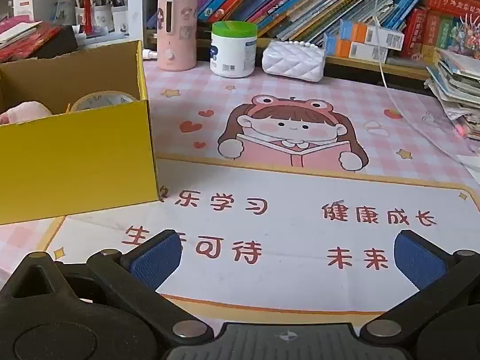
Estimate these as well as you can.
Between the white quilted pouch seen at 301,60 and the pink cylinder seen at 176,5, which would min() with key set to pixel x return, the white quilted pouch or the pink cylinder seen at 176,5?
the pink cylinder
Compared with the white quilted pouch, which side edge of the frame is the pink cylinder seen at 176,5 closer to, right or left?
left
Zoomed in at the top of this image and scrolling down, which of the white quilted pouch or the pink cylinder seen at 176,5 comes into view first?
the pink cylinder
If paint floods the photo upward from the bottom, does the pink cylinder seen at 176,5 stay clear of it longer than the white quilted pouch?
yes
